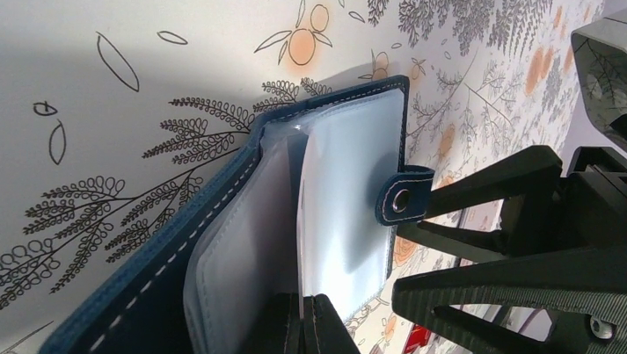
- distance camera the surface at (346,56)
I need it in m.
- approximately 0.13 metres
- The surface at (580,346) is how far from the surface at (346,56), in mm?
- approximately 128 millimetres
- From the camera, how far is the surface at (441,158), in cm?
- approximately 23 centimetres
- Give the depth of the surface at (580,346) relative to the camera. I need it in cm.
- approximately 13 centimetres
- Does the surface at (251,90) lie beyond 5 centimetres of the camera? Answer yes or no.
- yes
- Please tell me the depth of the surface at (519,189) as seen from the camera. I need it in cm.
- approximately 17 centimetres
